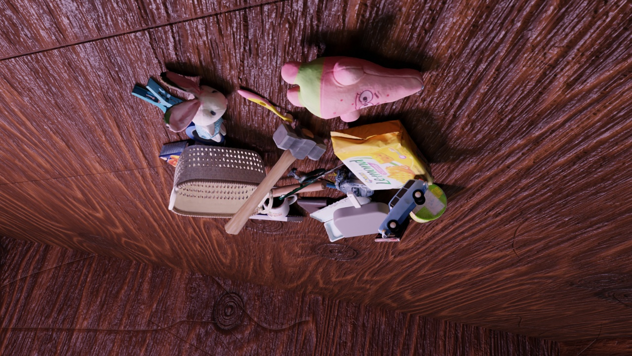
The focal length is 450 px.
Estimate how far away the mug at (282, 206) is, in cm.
137.7
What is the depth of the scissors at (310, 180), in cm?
108.4
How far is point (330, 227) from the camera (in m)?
1.31
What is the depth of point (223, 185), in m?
1.06
